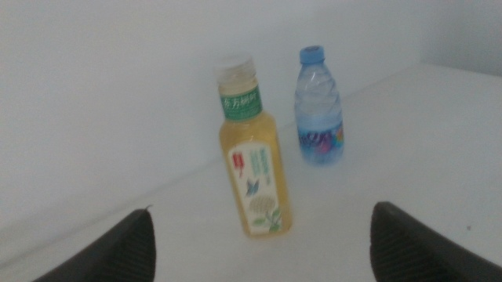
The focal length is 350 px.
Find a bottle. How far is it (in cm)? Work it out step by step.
Pixel: (318, 106)
Endpoints: (310, 46), (324, 163)
Size in the image = √((324 - 310)² + (163 - 46)²) = 118 px
Real size ≈ 16.4 cm
Distance = focal length · real size / size in the image = 350 · 16.4 / 118 = 48.6 cm
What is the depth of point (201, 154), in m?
0.576
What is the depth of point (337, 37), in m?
0.638
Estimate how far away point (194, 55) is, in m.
0.514
